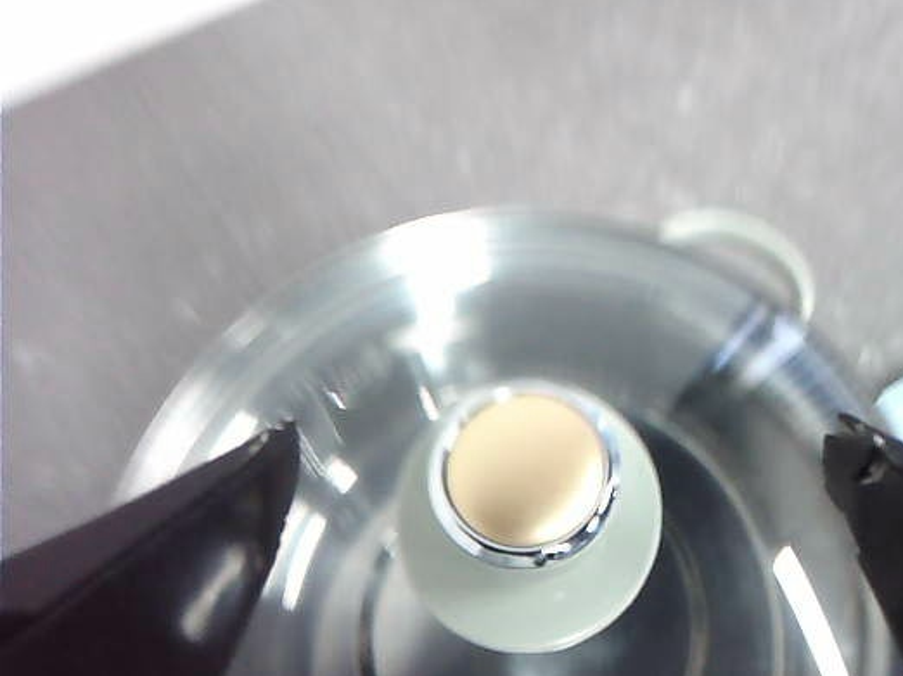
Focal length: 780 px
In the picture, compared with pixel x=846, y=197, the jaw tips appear lower.
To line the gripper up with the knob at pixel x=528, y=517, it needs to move 0.9 cm to the left.
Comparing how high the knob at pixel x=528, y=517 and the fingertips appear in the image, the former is lower.
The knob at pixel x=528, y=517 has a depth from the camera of 18.4 cm.
